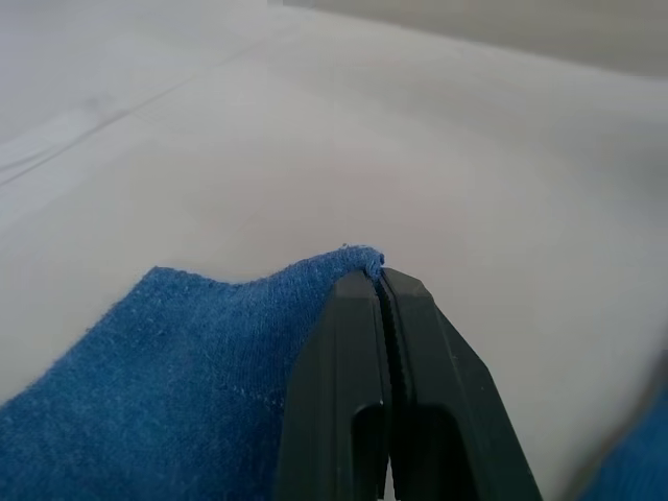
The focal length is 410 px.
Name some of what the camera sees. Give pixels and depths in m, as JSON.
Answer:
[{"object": "blue sock", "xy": [188, 366], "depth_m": 0.098}]

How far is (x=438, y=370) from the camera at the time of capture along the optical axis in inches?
2.46

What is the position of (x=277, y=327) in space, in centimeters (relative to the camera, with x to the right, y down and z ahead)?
(-1.4, 1.8, 10.0)

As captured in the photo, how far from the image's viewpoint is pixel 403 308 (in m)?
0.074

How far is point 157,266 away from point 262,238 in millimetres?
32

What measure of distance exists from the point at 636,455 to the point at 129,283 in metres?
0.131

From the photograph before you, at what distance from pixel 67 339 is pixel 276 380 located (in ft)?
0.184

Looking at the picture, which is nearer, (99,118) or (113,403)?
(113,403)

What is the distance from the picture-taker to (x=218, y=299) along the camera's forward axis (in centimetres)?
11.0

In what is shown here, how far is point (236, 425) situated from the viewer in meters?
0.088

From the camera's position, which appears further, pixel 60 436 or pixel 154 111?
pixel 154 111

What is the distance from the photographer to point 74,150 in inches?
6.50

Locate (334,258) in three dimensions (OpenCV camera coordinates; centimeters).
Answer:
(0.0, 0.2, 10.4)

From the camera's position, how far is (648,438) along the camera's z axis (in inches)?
3.53

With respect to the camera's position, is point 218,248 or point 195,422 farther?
point 218,248

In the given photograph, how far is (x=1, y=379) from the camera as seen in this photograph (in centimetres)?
9.5

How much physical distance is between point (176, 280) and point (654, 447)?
122 millimetres

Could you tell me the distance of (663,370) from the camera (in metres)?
0.101
